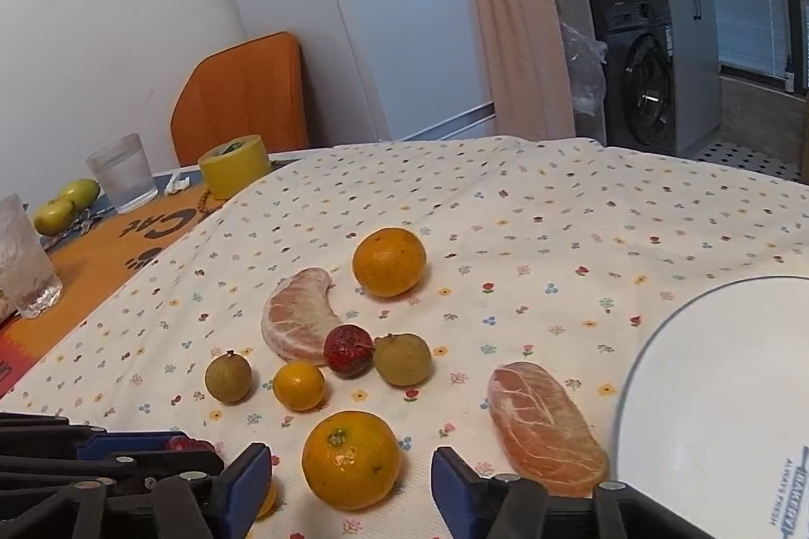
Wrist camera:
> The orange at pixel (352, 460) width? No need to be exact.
4cm
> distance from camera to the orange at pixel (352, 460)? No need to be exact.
18cm
